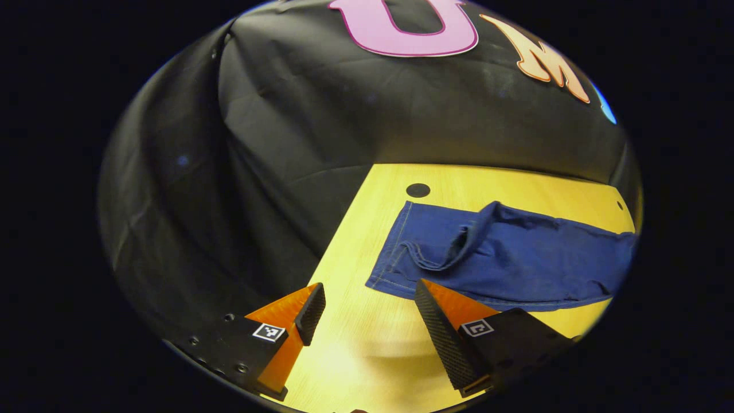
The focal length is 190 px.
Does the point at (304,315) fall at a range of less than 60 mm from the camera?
No
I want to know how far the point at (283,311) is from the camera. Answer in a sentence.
Its depth is about 83 mm.
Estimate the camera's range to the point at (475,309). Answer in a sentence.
I'd estimate 78 mm.
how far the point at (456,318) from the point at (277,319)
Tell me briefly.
Around 96 mm, point to point.
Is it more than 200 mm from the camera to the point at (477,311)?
No
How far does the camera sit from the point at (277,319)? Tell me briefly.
Around 74 mm.
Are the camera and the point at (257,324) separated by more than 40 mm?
Yes
